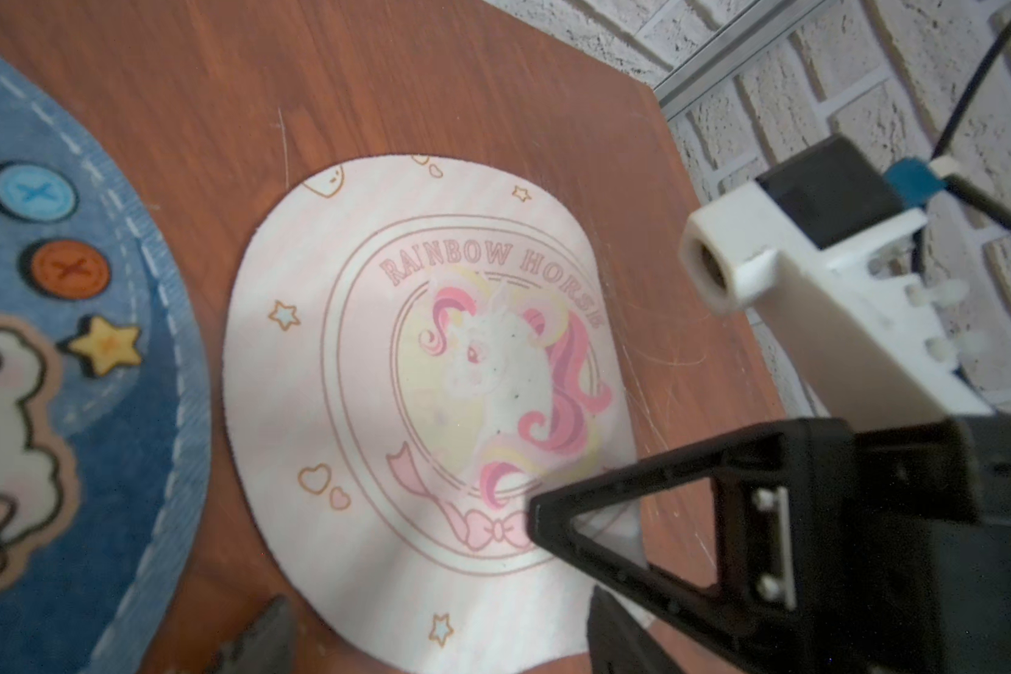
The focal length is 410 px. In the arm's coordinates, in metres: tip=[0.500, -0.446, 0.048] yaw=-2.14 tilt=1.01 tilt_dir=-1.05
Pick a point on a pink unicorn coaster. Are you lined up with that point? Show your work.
Pink unicorn coaster: at (426, 389)
Spot straight below the gripper: (388, 593)
Error right in the picture ≈ 0.011 m
Error up in the picture ≈ 0.059 m
Picture right, in the arm's axes = (cos(yaw), sin(yaw)) = (cos(-2.14), sin(-2.14)) = (-0.539, -0.842)
Picture up, in the arm's axes = (-sin(yaw), cos(yaw)) = (0.842, -0.539)
Move = error right · picture right + error up · picture up = 0.011 · (-0.539, -0.842) + 0.059 · (0.842, -0.539) = (0.044, -0.041) m
Goal = tip + move = (0.500, -0.446) + (0.044, -0.041) = (0.544, -0.487) m
Length of the move = √(0.044² + (-0.041)²) = 0.060 m
Lined up (within 0.02 m)? 0.060 ≥ 0.02, so no
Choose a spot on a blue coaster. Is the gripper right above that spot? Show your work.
Blue coaster: at (40, 381)
Spot straight below the gripper: (388, 593)
Error right in the picture ≈ -0.084 m
Error up in the picture ≈ 0.042 m
Picture right, in the arm's axes = (cos(yaw), sin(yaw)) = (cos(-2.14), sin(-2.14)) = (-0.539, -0.842)
Picture up, in the arm's axes = (-sin(yaw), cos(yaw)) = (0.842, -0.539)
Move = error right · picture right + error up · picture up = -0.084 · (-0.539, -0.842) + 0.042 · (0.842, -0.539) = (0.081, 0.048) m
Goal = tip + move = (0.500, -0.446) + (0.081, 0.048) = (0.581, -0.398) m
Length of the move = √(0.081² + 0.048²) = 0.094 m
Lined up (within 0.02 m)? 0.094 ≥ 0.02, so no
